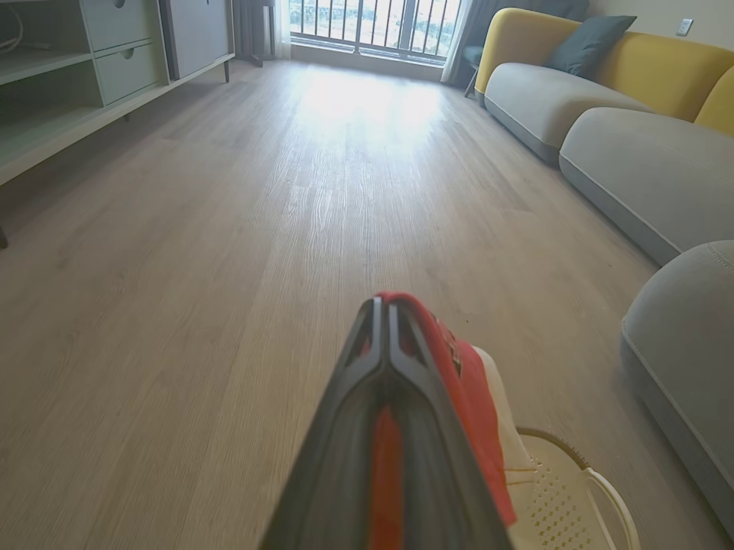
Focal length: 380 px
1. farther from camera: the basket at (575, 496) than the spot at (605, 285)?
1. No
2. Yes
1
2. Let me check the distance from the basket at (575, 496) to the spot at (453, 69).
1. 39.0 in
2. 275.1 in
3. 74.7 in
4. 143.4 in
4
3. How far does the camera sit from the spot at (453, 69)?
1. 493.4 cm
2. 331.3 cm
2
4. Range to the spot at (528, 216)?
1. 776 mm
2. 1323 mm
2
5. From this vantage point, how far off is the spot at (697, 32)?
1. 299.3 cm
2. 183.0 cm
2
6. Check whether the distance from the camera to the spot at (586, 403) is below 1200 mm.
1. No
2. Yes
2
